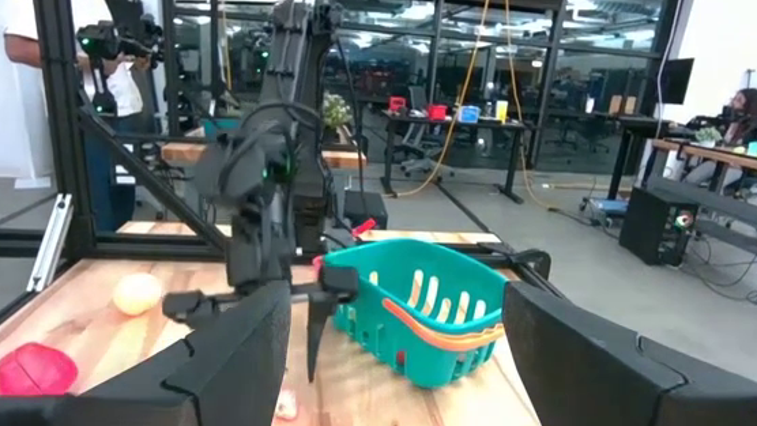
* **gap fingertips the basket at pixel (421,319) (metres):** 0.334
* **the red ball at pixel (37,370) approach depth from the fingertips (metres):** 0.216
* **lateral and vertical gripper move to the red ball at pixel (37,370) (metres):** 0.302 to the left, 0.199 down
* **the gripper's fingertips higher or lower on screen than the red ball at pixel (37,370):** higher
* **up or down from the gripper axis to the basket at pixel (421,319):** down
